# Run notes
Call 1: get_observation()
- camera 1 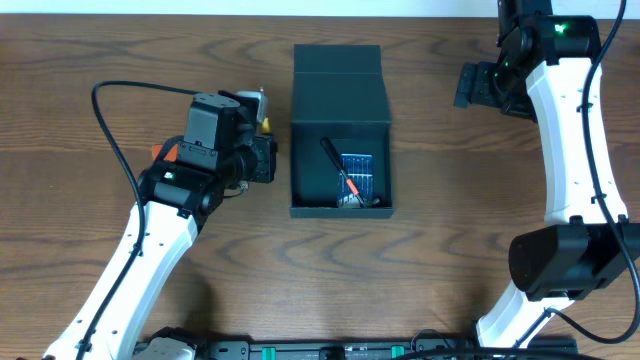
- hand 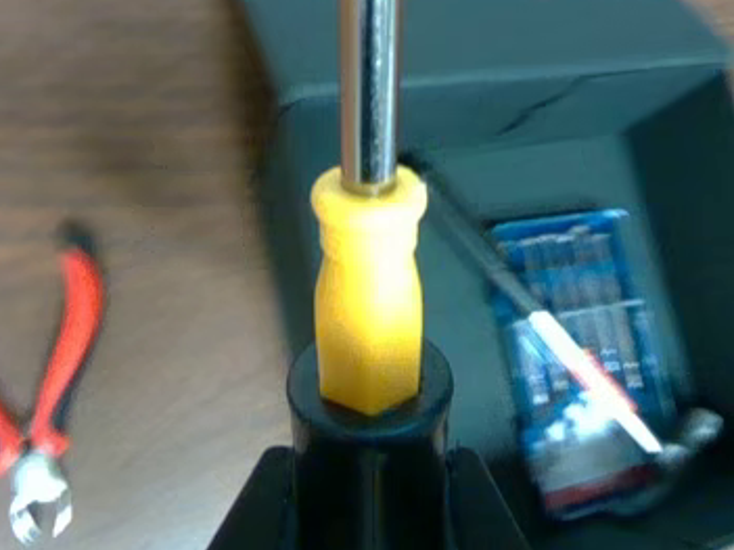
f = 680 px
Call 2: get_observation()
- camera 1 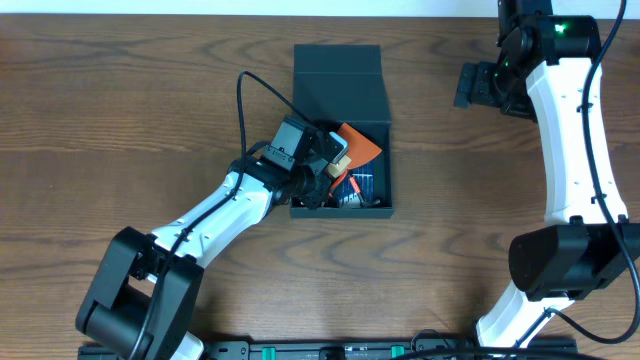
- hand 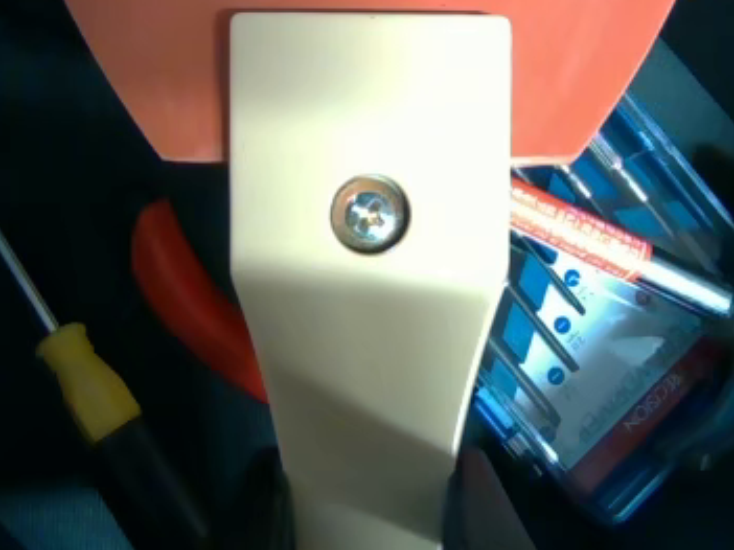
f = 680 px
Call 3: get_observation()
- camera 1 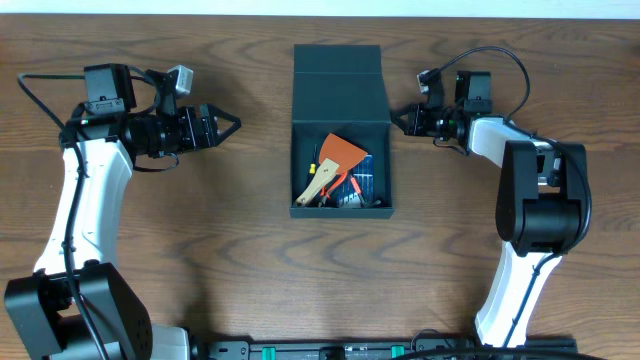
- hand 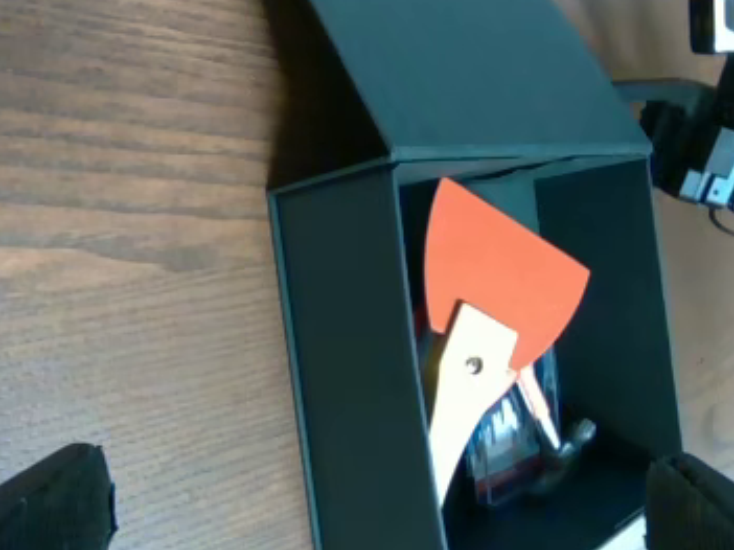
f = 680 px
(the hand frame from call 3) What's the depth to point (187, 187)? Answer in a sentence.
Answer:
Seen from the camera, point (187, 187) lies at a depth of 27.9 centimetres.
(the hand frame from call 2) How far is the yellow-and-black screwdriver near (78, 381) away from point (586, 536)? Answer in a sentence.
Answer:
Point (586, 536) lies at a distance from the yellow-and-black screwdriver near (78, 381) of about 11.5 centimetres.
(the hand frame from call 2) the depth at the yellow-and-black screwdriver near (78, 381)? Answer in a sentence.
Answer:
The z-distance from the camera to the yellow-and-black screwdriver near (78, 381) is 13.9 centimetres.
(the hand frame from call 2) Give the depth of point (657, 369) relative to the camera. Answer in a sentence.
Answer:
Point (657, 369) is at a depth of 16.0 centimetres.
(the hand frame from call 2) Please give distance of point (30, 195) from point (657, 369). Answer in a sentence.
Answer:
Taking depth into account, point (30, 195) and point (657, 369) are 14.8 centimetres apart.
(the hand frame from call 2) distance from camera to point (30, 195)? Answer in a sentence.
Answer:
The distance between the camera and point (30, 195) comes out to 14.9 centimetres.
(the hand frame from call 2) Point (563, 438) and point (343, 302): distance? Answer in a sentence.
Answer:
The distance of point (563, 438) from point (343, 302) is about 10.0 centimetres.
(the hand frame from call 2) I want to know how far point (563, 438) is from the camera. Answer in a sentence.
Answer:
The distance between the lens and point (563, 438) is 15.5 centimetres.
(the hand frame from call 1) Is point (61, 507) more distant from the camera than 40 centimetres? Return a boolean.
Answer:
False
